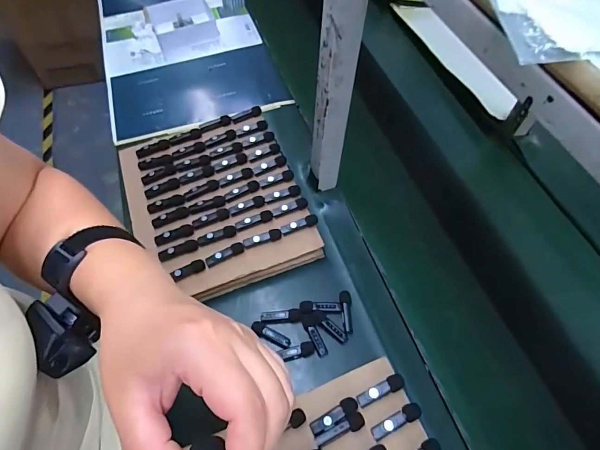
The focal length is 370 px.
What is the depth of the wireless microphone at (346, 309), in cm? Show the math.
Edges: (343, 290), (350, 333)
True span across the line of sight ≈ 7.2 cm
Span in the image = √((350 − 343)² + (333 − 290)²) = 44 px
Distance = focal length × true span / span in the image = 370 × 7.2 / 44 = 60.5 cm
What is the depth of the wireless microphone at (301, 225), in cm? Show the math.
Edges: (280, 232), (317, 217)
True span across the line of sight ≈ 6.7 cm
Span in the image = √((317 − 280)² + (232 − 217)²) = 40 px
Distance = focal length × true span / span in the image = 370 × 6.7 / 40 = 62.0 cm
